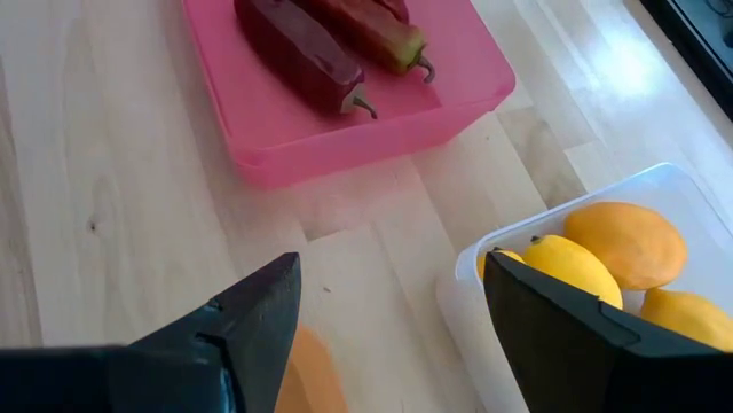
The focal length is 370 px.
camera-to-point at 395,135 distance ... 233 mm
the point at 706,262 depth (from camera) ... 316 mm
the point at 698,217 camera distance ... 332 mm
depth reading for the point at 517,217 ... 286 mm
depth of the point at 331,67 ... 252 mm
